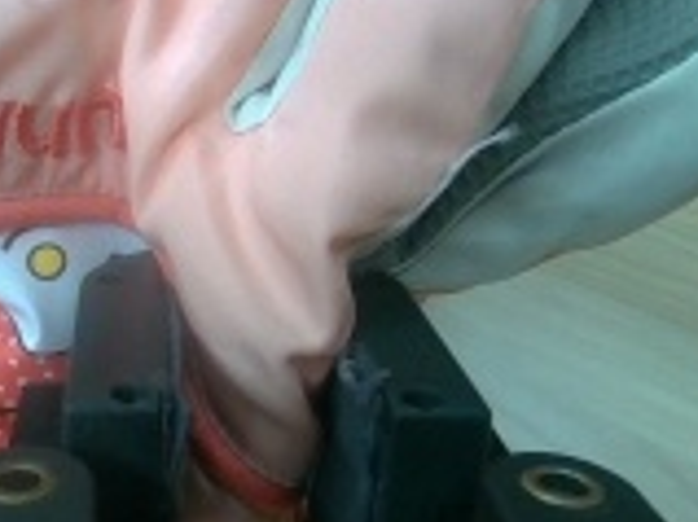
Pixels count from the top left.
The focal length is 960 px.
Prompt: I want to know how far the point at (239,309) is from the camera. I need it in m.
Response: 0.085

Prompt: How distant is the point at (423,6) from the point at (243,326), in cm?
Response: 3.1

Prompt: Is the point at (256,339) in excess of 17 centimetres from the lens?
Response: No

